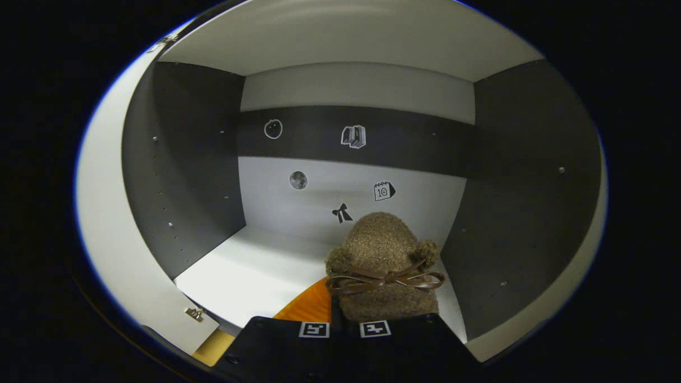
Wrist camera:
Guess how far the white shelf at pixel (250, 273) is from the lens.

26.7 centimetres

From this vantage point, how far off is the point at (305, 123)?

31.6 centimetres

How far does the camera sit from the point at (363, 113)?

29.2 centimetres

does the point at (391, 138) exceed 20 centimetres in distance from the camera

Yep

does the point at (377, 97) exceed 20 centimetres in distance from the camera

Yep

From the camera, how far is the point at (213, 248)?

30.0 centimetres

camera to the point at (272, 84) distance pls

29.8 centimetres

